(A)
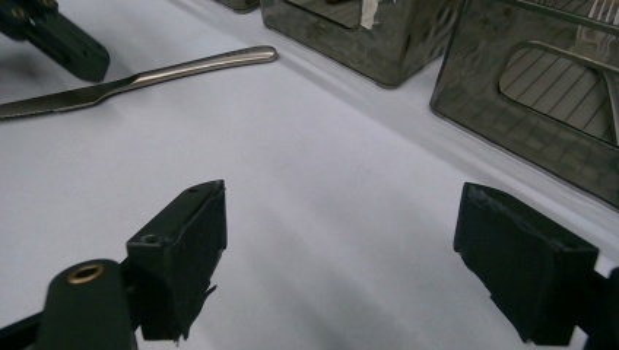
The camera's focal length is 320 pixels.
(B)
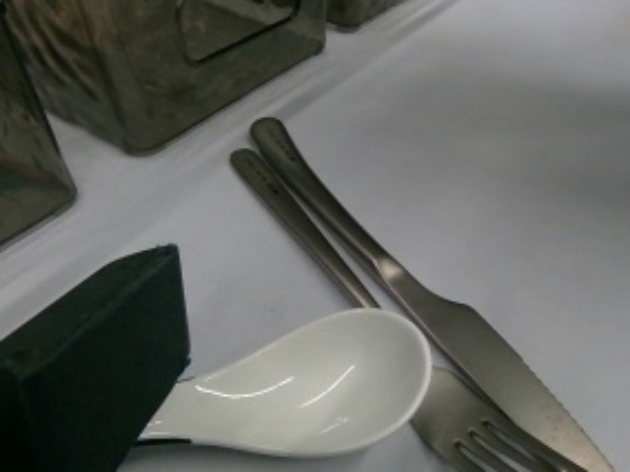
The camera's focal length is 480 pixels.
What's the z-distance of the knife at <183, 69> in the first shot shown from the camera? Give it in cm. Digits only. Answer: 24.2
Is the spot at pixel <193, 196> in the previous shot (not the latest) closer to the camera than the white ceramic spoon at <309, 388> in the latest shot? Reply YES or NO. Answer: YES
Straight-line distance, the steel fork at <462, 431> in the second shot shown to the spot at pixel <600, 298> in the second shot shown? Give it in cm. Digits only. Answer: 8.7
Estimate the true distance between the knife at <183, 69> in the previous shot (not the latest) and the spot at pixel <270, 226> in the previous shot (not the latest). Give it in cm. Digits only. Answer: 15.7
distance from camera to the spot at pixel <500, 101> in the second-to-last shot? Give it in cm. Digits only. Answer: 16.9
